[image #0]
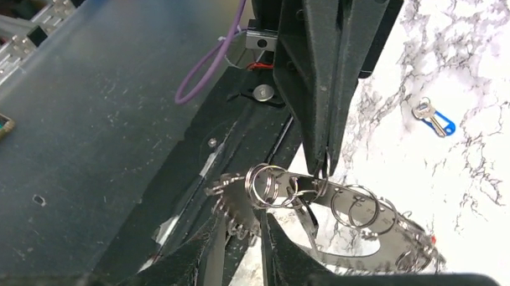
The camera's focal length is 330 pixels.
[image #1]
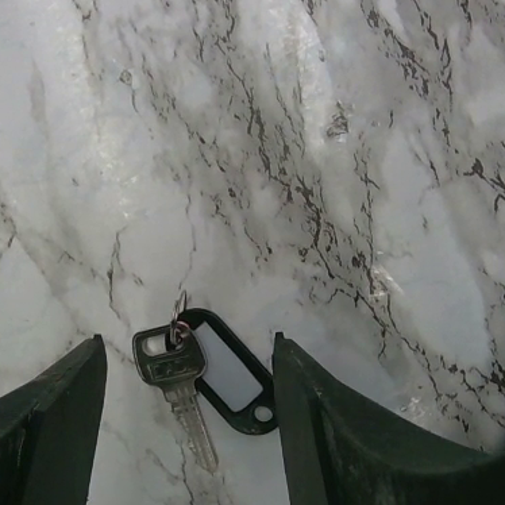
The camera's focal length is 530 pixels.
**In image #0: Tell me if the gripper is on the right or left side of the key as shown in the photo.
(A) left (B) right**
(A) left

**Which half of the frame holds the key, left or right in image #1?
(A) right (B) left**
(B) left

